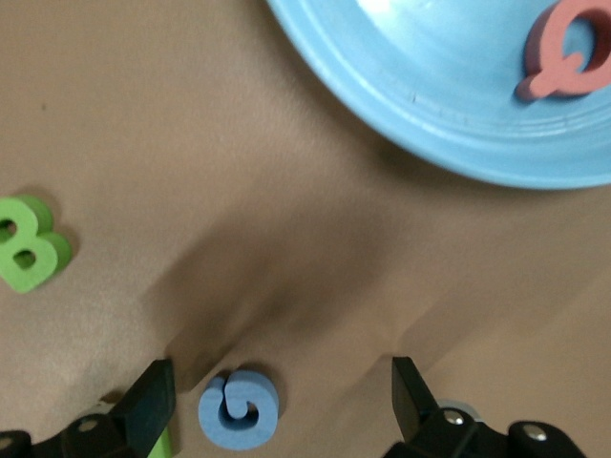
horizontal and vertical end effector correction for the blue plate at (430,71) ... 52 millimeters to the right, 118 millimeters up.
